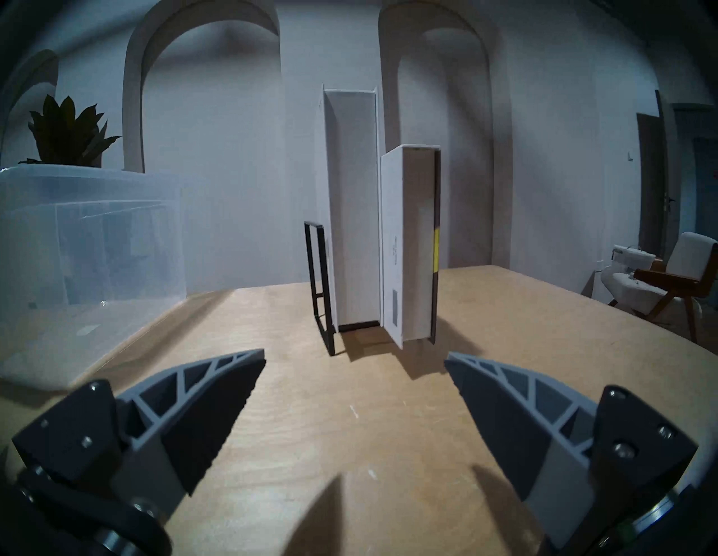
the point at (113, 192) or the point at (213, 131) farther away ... The point at (213, 131)
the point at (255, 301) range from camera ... 0.5 meters
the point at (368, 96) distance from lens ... 0.2 meters
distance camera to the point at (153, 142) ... 1.3 meters
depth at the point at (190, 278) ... 1.5 meters
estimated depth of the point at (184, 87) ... 1.2 meters
